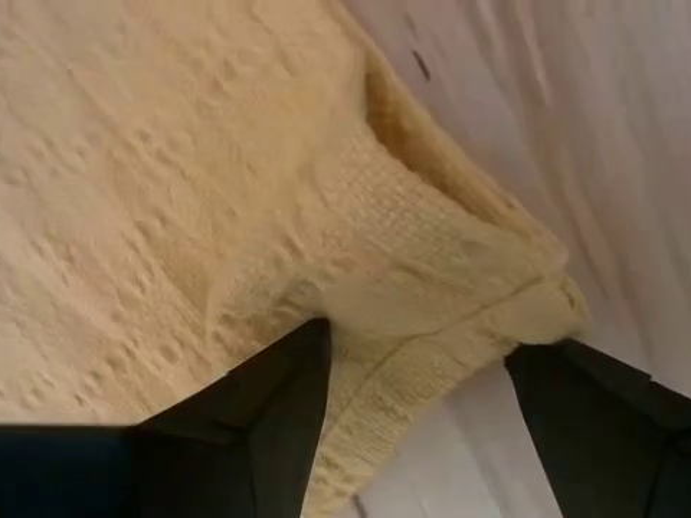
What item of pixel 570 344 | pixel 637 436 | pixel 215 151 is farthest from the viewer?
pixel 215 151

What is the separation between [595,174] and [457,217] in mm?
31

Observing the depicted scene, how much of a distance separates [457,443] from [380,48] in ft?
0.31

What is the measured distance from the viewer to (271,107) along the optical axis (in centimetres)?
11.0

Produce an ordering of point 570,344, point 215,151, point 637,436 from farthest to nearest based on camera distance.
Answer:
point 215,151 → point 570,344 → point 637,436

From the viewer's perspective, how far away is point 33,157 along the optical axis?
133mm

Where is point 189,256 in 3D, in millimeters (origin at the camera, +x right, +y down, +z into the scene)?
(-40, -1, 122)

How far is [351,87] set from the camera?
102 mm

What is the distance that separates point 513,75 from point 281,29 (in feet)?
0.17

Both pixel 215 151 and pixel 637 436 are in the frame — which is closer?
pixel 637 436

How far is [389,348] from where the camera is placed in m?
0.11

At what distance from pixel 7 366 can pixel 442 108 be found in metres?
0.15

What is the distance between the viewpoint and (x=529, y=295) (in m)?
0.10

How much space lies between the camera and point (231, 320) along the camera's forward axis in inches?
4.59

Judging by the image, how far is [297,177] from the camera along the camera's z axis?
107 millimetres

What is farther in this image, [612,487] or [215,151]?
[215,151]

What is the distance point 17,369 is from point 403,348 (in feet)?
0.39

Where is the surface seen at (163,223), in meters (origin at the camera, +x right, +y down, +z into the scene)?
(-0.047, -0.009, 0.123)

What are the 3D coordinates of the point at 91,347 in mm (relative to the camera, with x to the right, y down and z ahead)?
(-72, 25, 135)

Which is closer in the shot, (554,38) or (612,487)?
(612,487)

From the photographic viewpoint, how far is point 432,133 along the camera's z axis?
0.10 metres

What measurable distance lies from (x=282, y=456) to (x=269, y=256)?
0.05m

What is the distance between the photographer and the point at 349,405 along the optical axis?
4.42 inches
